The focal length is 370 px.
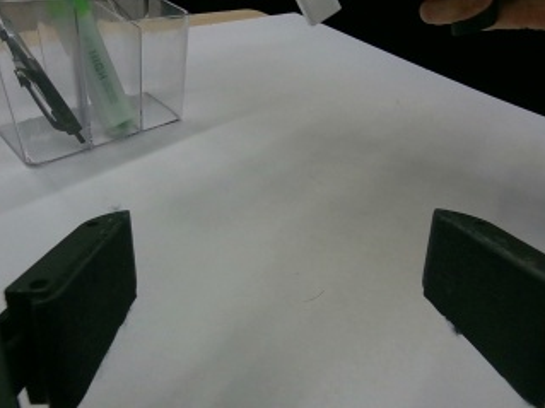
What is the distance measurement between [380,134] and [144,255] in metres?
0.262

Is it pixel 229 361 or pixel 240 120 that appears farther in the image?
pixel 240 120

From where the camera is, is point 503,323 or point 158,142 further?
point 158,142

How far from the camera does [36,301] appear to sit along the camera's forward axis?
58 millimetres

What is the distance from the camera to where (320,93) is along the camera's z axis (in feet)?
1.368

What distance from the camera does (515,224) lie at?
301 millimetres

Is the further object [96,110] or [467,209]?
[467,209]

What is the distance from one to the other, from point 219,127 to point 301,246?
0.141 metres

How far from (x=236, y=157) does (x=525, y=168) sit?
0.292 meters

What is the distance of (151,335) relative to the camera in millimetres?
170

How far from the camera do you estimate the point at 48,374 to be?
61 millimetres

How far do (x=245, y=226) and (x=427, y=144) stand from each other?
0.231 meters

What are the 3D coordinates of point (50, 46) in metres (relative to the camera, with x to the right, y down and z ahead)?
(-0.123, -0.087, 0.197)

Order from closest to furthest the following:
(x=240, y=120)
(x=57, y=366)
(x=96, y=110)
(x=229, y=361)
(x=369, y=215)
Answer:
(x=57, y=366), (x=229, y=361), (x=96, y=110), (x=369, y=215), (x=240, y=120)

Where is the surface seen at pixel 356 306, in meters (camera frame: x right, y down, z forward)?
(0.046, 0.057, 0.208)

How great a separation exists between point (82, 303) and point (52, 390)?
0.050 ft

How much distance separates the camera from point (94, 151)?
0.260 meters

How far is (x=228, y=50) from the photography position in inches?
18.01

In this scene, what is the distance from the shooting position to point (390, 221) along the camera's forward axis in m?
0.272

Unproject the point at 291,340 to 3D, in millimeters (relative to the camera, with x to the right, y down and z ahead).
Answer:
(9, 68, 184)

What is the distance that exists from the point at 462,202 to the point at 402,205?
58 mm

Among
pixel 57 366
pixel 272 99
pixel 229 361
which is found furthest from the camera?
pixel 272 99

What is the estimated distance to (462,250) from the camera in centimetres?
8.8
